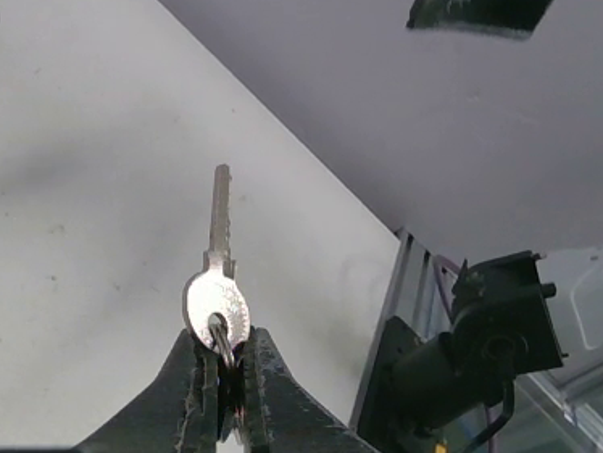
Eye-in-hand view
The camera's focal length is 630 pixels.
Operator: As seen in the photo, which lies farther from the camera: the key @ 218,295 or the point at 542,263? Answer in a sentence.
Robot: In terms of distance to the camera, between the key @ 218,295 and the point at 542,263 the larger belongs to the point at 542,263.
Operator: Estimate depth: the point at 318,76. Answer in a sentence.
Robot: The z-distance from the camera to the point at 318,76 is 0.755 metres.
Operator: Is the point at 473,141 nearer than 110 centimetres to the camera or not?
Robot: yes
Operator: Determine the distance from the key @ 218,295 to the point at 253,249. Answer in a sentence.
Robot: The vector from the key @ 218,295 to the point at 253,249 has a length of 0.392 metres.
